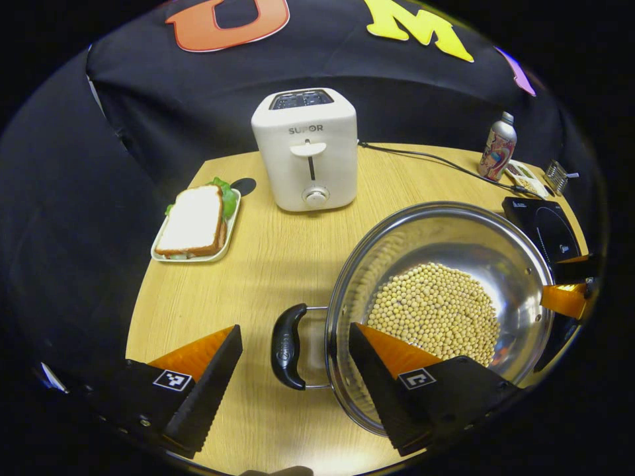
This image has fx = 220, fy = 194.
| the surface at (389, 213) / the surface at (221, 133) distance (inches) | 18 |
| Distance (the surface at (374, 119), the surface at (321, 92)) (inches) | 9 |
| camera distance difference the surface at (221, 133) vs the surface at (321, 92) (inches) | 7 |
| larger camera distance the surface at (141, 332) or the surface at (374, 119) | surface at (374, 119) |
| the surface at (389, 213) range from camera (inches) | 11 |
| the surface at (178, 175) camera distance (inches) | 19 |
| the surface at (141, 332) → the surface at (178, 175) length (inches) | 20 |
